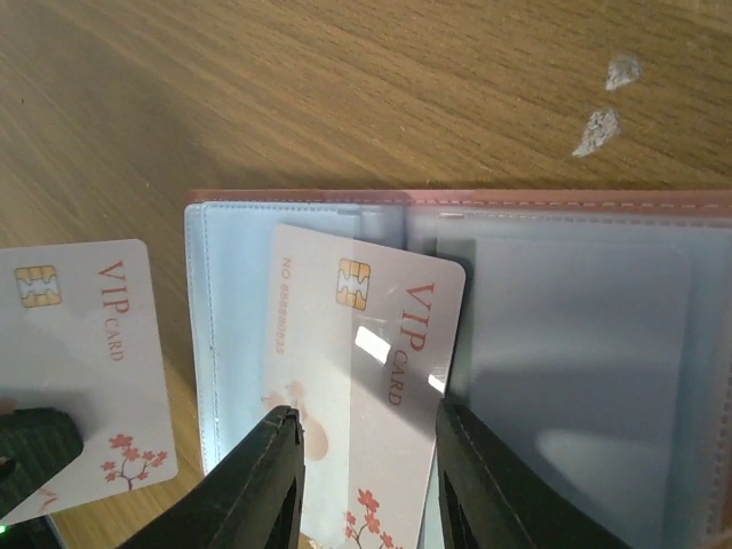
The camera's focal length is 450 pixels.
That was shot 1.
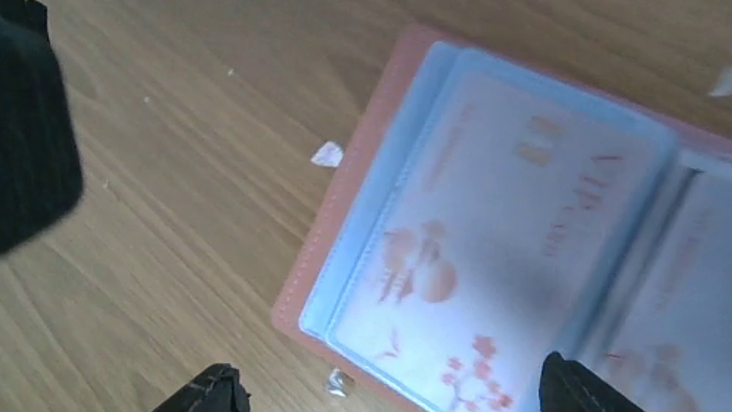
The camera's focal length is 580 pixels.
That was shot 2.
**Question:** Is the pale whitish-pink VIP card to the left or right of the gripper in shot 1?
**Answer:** left

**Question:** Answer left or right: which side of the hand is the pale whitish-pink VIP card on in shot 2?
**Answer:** right

